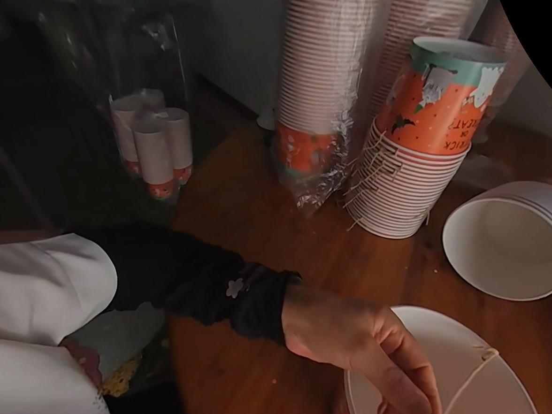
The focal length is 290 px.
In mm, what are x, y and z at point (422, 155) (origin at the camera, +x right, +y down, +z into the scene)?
(233, -82, 457)

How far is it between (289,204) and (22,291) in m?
0.436

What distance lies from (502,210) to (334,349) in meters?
0.528

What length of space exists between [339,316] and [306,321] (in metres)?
0.024

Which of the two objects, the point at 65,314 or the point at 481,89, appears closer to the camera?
the point at 65,314

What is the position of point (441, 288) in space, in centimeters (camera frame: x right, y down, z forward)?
(28.6, 14.1, 49.6)

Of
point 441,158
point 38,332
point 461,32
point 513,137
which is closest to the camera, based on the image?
point 38,332

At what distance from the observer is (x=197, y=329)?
389 millimetres

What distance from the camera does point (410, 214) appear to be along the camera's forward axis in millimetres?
535

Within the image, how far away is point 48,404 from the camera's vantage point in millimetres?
218

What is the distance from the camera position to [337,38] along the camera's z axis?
44.5 centimetres

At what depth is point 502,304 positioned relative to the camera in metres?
0.479

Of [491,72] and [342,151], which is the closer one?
[491,72]

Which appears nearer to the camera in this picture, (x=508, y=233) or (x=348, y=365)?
(x=348, y=365)

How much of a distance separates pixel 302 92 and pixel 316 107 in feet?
0.126

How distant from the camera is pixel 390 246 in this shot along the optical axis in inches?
21.92

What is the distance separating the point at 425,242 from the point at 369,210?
13.3 centimetres

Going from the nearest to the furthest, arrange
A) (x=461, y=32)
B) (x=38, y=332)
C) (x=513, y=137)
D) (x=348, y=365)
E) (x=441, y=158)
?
(x=348, y=365), (x=38, y=332), (x=441, y=158), (x=461, y=32), (x=513, y=137)

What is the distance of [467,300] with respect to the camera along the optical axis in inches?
19.04

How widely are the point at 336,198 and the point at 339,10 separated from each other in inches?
13.58

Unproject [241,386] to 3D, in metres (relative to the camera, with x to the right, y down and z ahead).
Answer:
(-0.043, 0.222, 0.356)

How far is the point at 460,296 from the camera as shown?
1.601ft

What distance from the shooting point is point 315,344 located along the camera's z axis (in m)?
0.206
